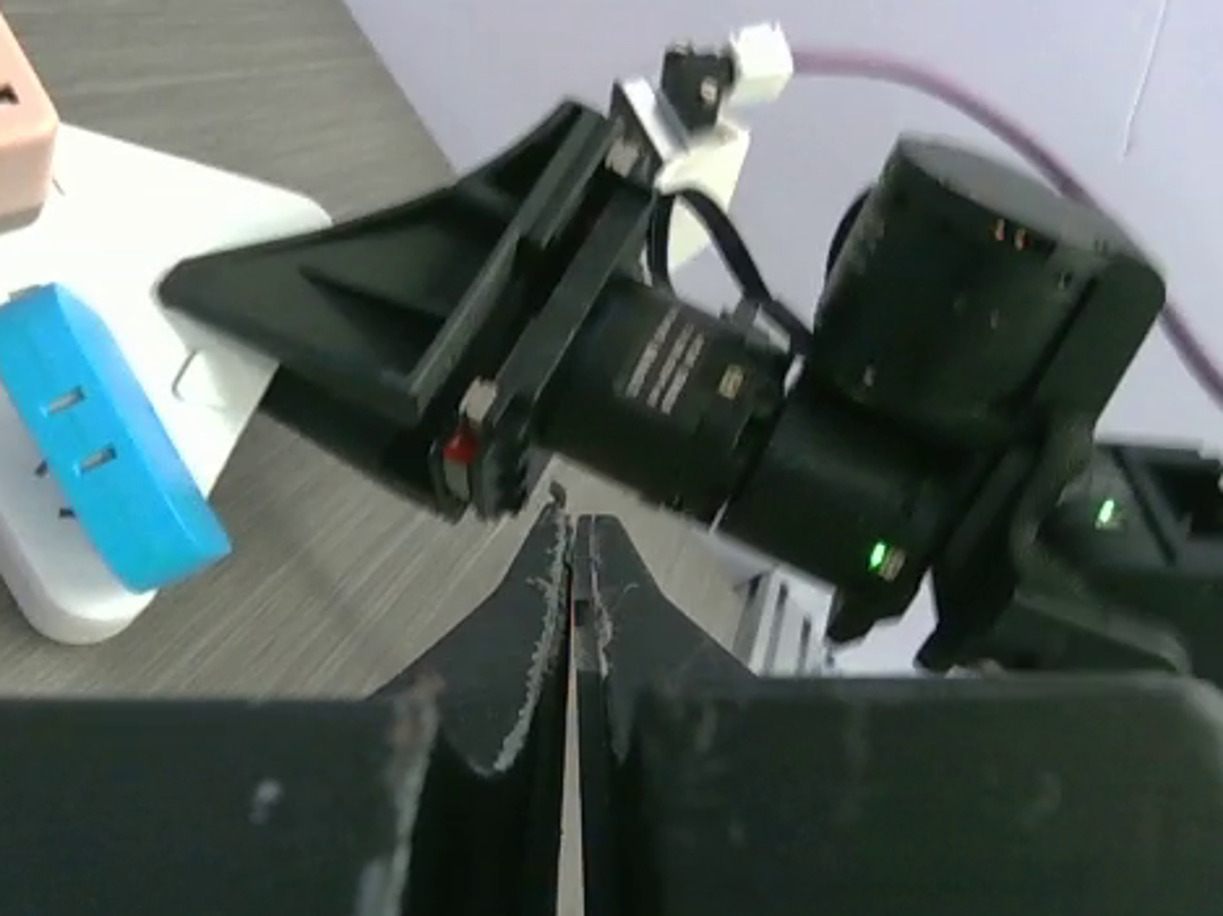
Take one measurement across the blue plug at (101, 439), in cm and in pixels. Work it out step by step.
Actual size: about 6.7 cm
Opposite edges: (20, 296), (180, 577)
Apparent size = sqrt((180 - 20)^2 + (577 - 296)^2) = 323 px
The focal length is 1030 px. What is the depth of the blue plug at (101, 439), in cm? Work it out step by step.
Depth = focal length * actual size / apparent size = 1030 * 6.7 / 323 = 21.4 cm
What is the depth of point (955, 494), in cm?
26.0
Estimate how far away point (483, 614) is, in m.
0.104
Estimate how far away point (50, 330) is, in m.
0.210
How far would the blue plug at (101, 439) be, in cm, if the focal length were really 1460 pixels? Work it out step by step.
Depth = focal length * actual size / apparent size = 1460 * 6.7 / 323 = 30.3 cm
